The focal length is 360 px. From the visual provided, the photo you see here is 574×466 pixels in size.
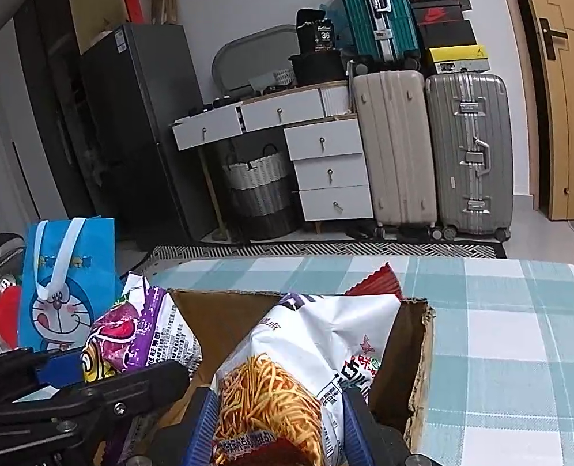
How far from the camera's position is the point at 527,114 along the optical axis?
1.528m

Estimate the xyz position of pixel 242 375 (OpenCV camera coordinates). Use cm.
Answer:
(-1.5, 4.7, 11.1)

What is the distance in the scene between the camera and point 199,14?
1.989 meters

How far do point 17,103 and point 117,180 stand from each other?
1.477 meters

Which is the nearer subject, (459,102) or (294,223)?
(459,102)

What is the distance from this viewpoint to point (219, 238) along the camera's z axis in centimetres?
211.0

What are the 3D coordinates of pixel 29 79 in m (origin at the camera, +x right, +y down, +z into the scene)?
(-2.047, -1.423, 2.159)

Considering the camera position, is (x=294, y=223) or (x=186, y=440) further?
(x=294, y=223)

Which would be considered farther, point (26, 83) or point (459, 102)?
point (26, 83)

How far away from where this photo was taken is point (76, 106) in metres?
2.122

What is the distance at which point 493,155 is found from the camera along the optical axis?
4.218 ft

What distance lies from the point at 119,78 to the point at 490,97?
1919 mm

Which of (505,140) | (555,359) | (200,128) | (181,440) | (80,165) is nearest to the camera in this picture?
(181,440)

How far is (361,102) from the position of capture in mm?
1447

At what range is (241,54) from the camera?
6.477ft

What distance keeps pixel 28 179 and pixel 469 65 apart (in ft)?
11.034

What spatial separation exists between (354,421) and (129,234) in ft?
8.344

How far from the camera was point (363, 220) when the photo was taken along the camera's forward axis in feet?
5.728

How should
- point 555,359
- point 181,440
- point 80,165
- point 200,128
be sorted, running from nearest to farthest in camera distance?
point 181,440 → point 555,359 → point 200,128 → point 80,165

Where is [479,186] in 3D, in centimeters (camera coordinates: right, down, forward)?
(81.3, -23.7, 135.6)

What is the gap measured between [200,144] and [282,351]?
1870 millimetres

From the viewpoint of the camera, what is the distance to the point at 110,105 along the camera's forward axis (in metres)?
1.935

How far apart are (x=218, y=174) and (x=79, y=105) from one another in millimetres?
1215
